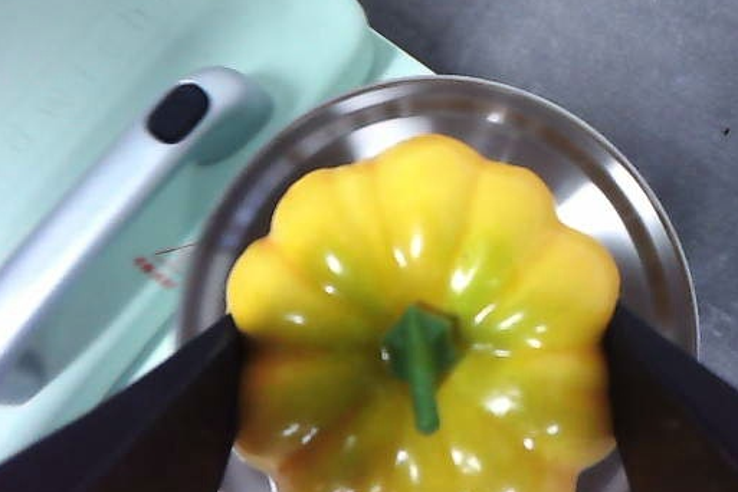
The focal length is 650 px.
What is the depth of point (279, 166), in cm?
20.0
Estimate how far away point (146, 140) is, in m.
0.22
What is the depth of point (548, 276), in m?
0.11
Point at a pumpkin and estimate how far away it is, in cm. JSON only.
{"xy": [423, 328], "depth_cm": 10.3}
